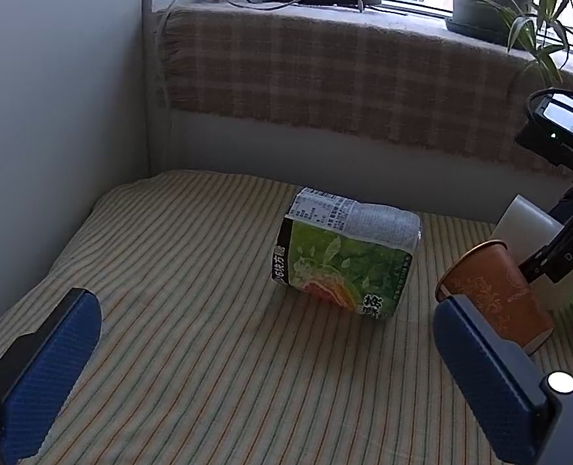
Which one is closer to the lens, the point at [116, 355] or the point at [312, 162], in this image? The point at [116, 355].
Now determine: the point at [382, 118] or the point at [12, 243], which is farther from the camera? The point at [382, 118].
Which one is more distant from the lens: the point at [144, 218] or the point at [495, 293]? The point at [144, 218].
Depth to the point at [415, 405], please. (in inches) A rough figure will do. ~10 inches.
